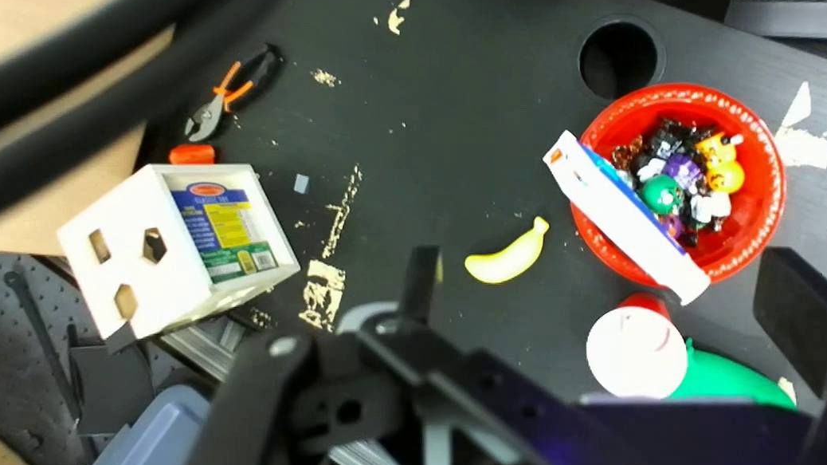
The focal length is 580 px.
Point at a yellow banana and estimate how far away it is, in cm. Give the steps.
Position in the image: (507, 256)
Edges: (473, 277), (543, 237)
Apparent size = √((543 - 473)² + (277 - 237)²) = 81 px
Actual size ≈ 8.1 cm
Depth = focal length · actual size / apparent size = 580 · 8.1 / 81 = 58.0 cm
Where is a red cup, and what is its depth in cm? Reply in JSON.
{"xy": [635, 352], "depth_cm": 47.3}
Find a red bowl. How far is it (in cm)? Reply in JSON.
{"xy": [757, 221], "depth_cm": 48.4}
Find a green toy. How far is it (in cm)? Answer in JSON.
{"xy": [728, 376], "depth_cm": 50.3}
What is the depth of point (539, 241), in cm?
57.6
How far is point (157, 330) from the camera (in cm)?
57.5
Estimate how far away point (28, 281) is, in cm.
72.0
